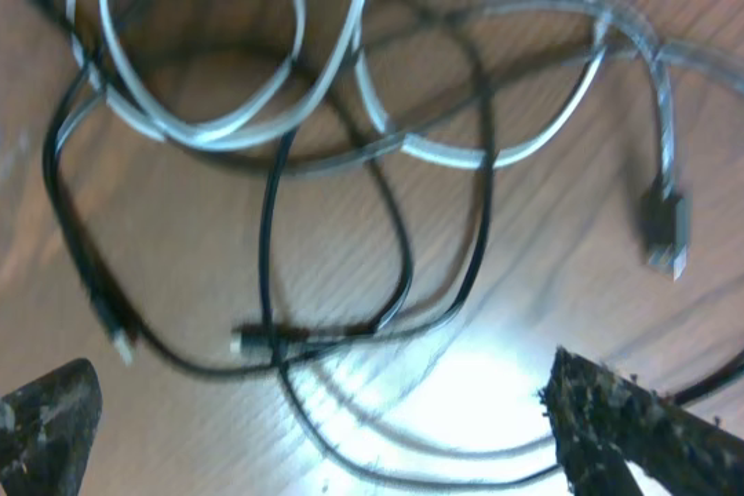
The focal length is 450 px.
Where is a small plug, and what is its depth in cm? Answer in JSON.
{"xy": [666, 208], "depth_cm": 19.2}
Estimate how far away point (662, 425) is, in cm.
6.9
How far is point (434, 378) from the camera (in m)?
0.212
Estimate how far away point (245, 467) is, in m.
0.227
